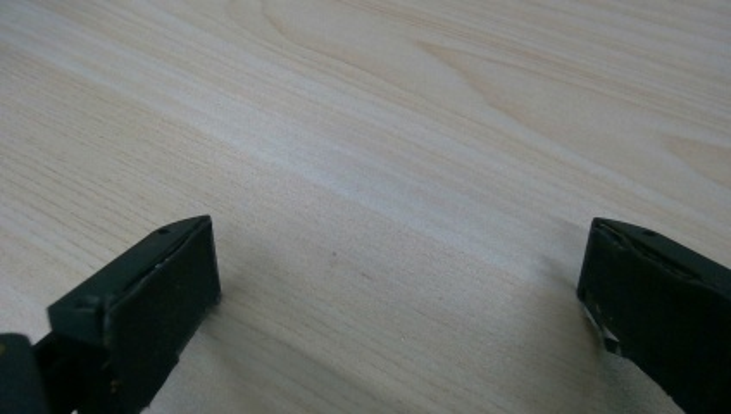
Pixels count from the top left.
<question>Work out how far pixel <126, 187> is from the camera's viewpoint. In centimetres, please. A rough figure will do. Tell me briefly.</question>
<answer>The camera sees pixel <126, 187> at a depth of 14 centimetres.</answer>
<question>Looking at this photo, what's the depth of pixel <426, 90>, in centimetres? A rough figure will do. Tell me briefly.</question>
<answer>The camera is separated from pixel <426, 90> by 16 centimetres.</answer>
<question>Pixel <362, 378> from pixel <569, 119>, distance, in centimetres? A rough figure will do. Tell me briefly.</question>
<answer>Taking depth into account, pixel <362, 378> and pixel <569, 119> are 12 centimetres apart.</answer>
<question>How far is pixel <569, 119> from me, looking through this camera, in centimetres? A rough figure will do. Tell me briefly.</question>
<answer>From where the picture was taken, pixel <569, 119> is about 15 centimetres away.</answer>
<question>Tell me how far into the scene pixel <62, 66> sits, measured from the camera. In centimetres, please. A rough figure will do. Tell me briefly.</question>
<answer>Pixel <62, 66> lies at roughly 16 centimetres from the camera.</answer>
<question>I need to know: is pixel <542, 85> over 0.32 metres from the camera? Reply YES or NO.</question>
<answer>NO.</answer>
